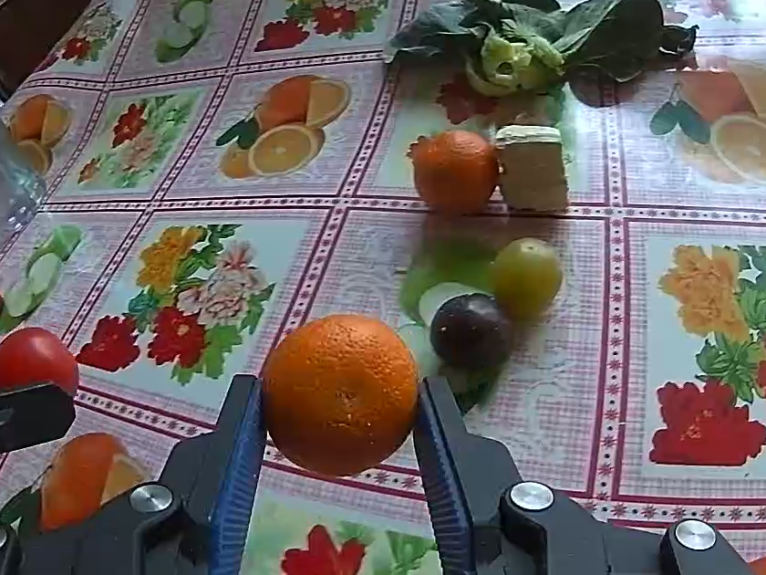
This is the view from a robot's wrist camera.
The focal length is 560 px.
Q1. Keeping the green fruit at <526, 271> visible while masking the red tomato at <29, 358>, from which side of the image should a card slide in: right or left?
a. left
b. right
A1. a.

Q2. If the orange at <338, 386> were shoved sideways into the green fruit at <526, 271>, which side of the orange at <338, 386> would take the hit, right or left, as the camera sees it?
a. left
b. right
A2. b.

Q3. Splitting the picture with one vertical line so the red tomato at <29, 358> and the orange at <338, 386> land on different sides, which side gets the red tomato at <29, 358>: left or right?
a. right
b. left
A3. b.

